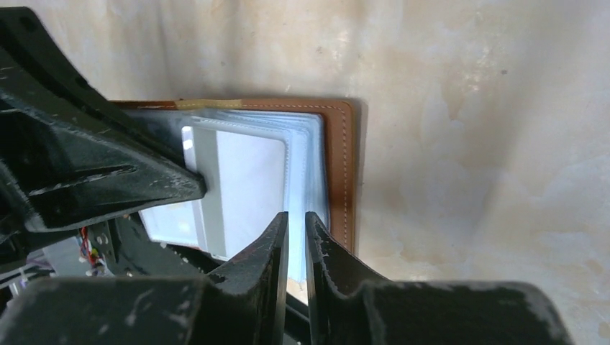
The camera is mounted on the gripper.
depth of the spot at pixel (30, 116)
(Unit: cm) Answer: Measured from the camera, the spot at pixel (30, 116) is 13.9cm away.
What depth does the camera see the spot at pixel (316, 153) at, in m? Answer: The spot at pixel (316, 153) sits 0.140m from the camera.
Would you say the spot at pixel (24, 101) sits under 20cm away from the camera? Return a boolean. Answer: true
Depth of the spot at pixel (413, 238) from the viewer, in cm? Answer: The spot at pixel (413, 238) lies at roughly 13.6cm from the camera.
